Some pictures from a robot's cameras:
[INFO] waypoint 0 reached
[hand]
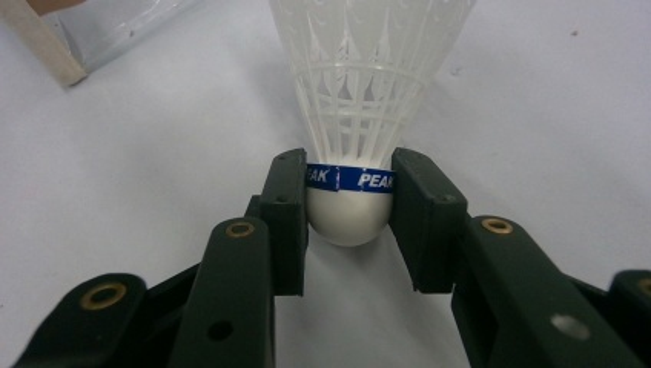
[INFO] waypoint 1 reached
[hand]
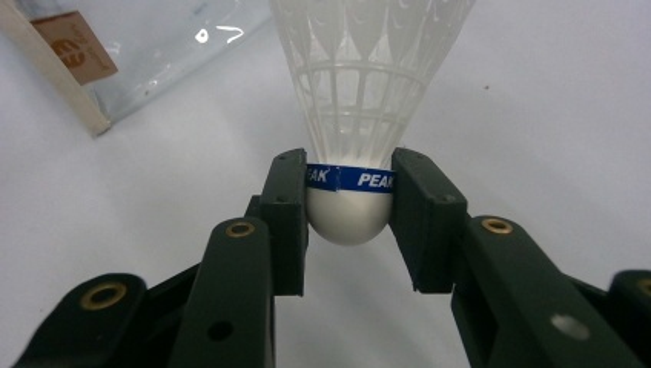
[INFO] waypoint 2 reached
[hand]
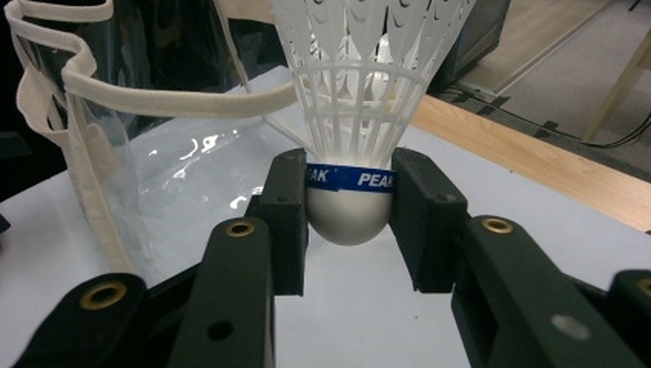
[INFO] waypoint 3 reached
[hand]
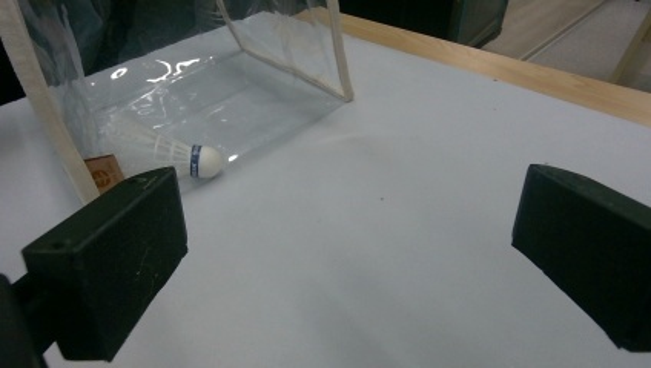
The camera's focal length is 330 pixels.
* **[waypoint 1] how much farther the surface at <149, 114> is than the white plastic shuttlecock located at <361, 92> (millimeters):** 97
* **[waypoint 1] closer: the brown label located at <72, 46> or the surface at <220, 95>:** brown label located at <72, 46>
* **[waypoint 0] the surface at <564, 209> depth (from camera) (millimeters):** 110
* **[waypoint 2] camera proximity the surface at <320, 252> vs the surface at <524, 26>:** surface at <320, 252>
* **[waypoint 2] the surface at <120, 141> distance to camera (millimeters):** 198
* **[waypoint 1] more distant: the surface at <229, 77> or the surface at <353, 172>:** surface at <229, 77>
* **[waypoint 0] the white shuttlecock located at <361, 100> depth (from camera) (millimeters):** 80
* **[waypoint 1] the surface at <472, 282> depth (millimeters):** 70
